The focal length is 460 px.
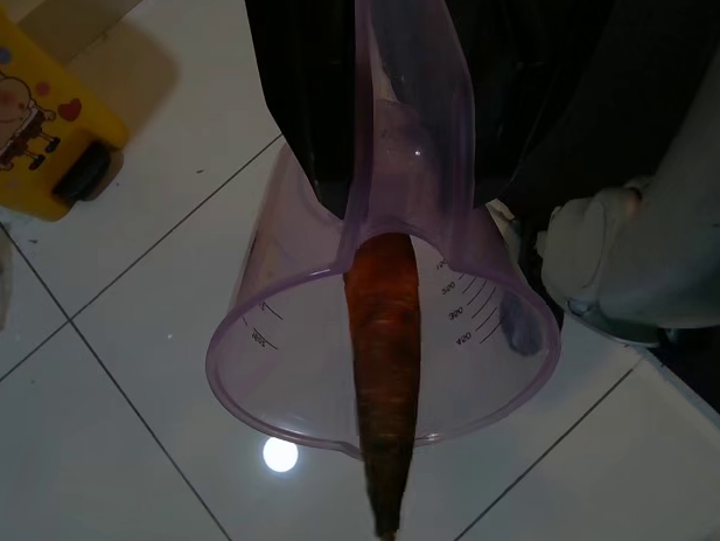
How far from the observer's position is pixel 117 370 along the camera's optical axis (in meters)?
0.652

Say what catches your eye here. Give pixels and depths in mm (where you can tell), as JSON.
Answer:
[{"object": "clear purple measuring jug", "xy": [288, 373]}, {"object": "orange carrot", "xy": [385, 361], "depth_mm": 91}]

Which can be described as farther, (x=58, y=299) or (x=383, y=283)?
(x=58, y=299)

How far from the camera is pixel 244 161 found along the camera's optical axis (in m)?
0.696

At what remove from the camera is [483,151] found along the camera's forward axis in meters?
0.079

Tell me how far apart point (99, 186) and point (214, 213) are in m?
0.184

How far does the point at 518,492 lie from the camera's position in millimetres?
583

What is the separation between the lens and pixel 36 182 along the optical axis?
2.017ft

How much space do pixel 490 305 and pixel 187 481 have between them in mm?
611

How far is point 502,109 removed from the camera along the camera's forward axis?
7.2 centimetres

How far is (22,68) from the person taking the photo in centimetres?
50.6

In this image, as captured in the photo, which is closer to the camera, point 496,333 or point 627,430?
point 496,333

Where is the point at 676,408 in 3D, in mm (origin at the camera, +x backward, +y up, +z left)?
(-589, -178, -408)

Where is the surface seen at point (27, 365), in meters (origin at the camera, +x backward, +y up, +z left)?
(-0.658, -0.136, 0.479)

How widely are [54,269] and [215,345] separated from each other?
709 millimetres

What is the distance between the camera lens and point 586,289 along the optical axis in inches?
13.68

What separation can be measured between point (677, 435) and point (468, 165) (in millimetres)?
673

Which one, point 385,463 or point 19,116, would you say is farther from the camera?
point 19,116
